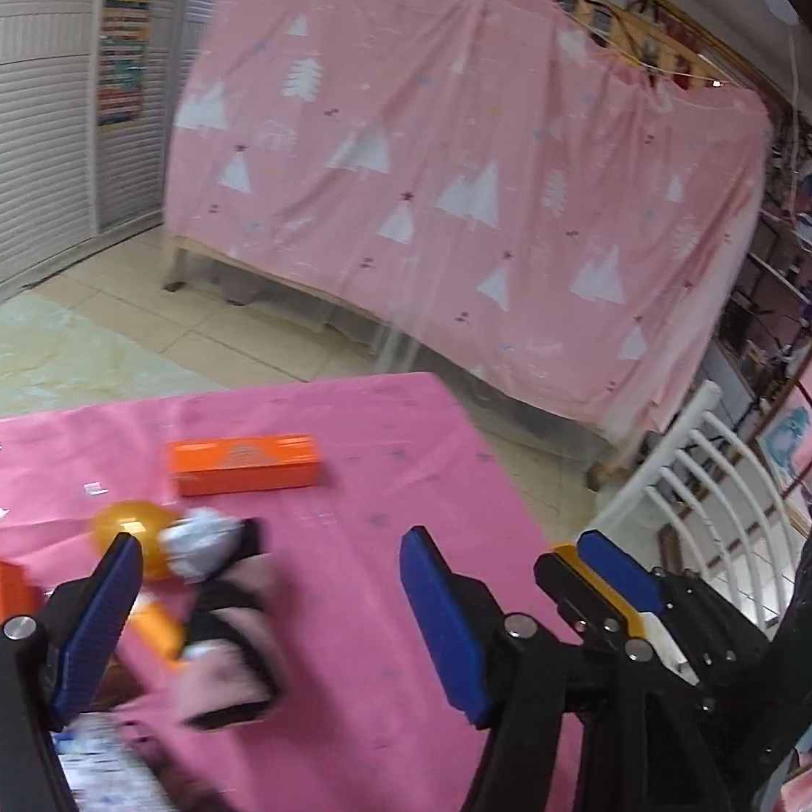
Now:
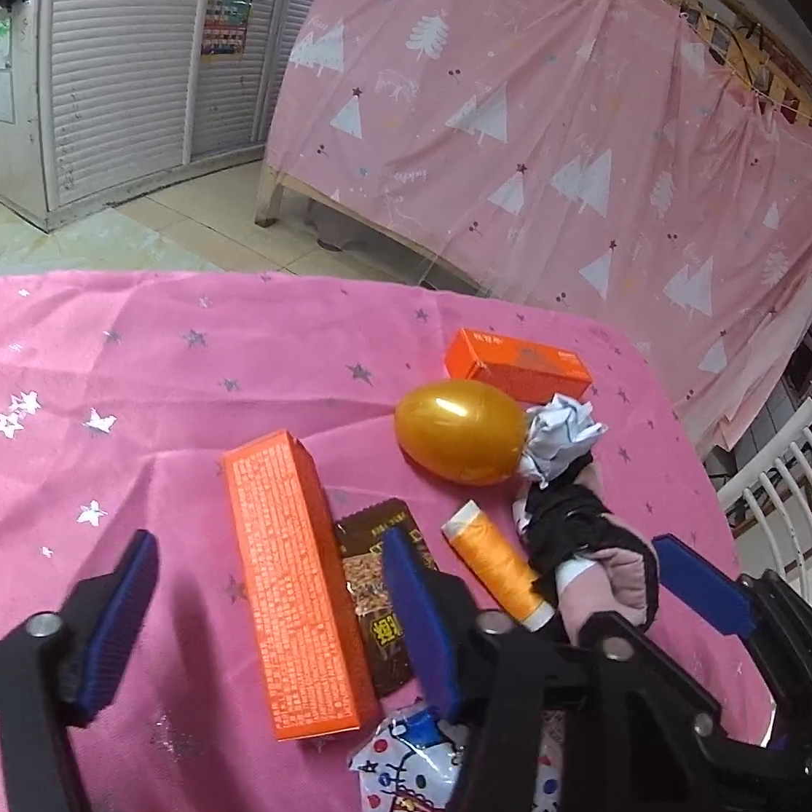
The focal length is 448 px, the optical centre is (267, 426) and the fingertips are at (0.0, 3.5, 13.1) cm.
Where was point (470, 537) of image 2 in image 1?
[141, 621]
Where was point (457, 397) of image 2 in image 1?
[129, 516]
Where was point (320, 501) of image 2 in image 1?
[24, 597]
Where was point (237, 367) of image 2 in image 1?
[6, 500]
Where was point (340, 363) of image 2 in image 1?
[79, 486]
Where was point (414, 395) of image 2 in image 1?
[104, 515]
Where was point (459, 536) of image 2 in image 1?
[134, 620]
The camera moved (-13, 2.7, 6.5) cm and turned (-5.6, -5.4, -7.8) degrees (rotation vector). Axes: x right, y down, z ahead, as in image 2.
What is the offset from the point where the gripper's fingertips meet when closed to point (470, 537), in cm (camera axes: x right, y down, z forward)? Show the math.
In image 1: (141, 621)
Lens distortion: too large to triangulate
Depth by eye ≈ 15.0 cm
Right of the camera ≈ 7.5 cm
Down from the camera ≈ 4.1 cm
Offset = (right, down, depth) - fingertips = (7.5, 4.1, 15.0) - (0.0, 3.5, 13.1) = (7.5, 0.6, 1.9) cm
If I closed now, would that point be between the fingertips? no
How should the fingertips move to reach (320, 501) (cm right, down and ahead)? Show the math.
In image 1: (24, 597)
Lens distortion: too large to triangulate
Depth by eye ≈ 14.2 cm
Right of the camera = (x - centre x) × depth / focal length = (320 - 267) × 14.2 / 448 = 1.7 cm
Down from the camera = (y - centre y) × depth / focal length = (501 - 426) × 14.2 / 448 = 2.4 cm
Offset = (right, down, depth) - fingertips = (1.7, 2.4, 14.2) - (0.0, 3.5, 13.1) = (1.7, -1.1, 1.1) cm
If I closed now, would that point be between the fingertips? maybe
